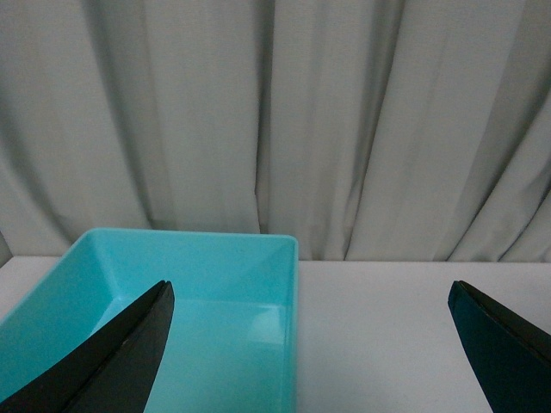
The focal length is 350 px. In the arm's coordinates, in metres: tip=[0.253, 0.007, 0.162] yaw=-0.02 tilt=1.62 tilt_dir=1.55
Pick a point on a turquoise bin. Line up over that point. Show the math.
Turquoise bin: pixel (199, 318)
Where the gripper would land: below the image
Error right in the image ≈ -0.095 m
Error up in the image ≈ 0.227 m
Image right, in the arm's axes = (cos(yaw), sin(yaw)) = (cos(-0.02), sin(-0.02)) = (1.000, -0.020)
Image up, in the arm's axes = (-sin(yaw), cos(yaw)) = (0.020, 1.000)
Move = error right × image right + error up × image up = -0.095 × (1.000, -0.020) + 0.227 × (0.020, 1.000) = (-0.090, 0.229) m
Target = tip + move = (0.253, 0.007) + (-0.090, 0.229) = (0.163, 0.236) m
Distance to move = √((-0.090)² + 0.229²) = 0.246 m
Lined up before the move (within 0.02 m)? 0.246 ≥ 0.02, so no
